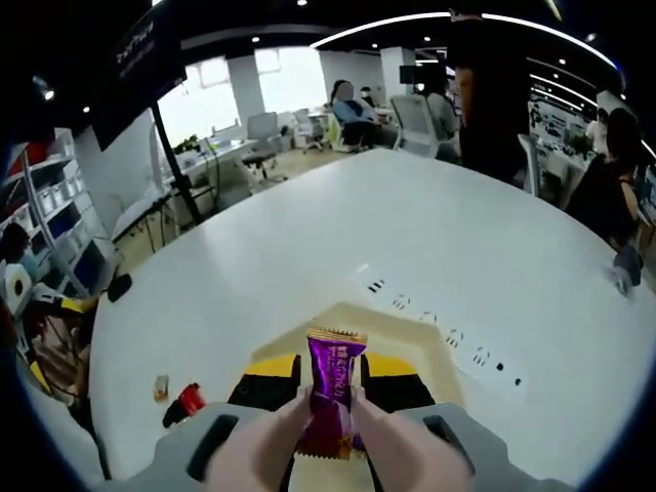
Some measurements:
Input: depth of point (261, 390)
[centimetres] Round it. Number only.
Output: 7
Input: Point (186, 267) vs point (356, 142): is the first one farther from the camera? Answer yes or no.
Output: No.
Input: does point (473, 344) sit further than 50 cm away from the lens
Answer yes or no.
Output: No.
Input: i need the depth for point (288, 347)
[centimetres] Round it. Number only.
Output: 22
